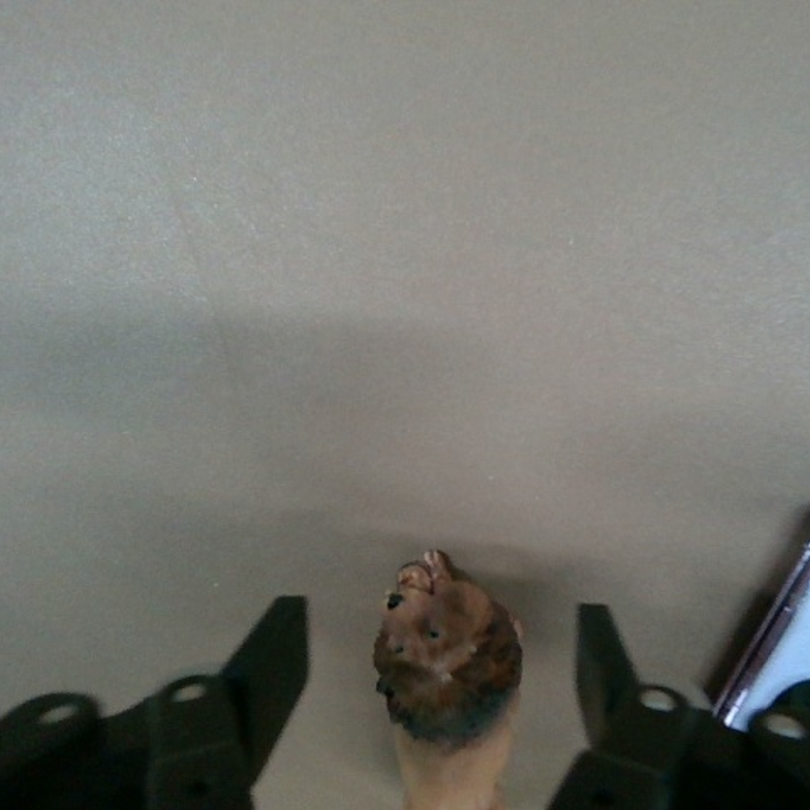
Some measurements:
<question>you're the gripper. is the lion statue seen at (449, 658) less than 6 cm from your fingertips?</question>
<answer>yes</answer>
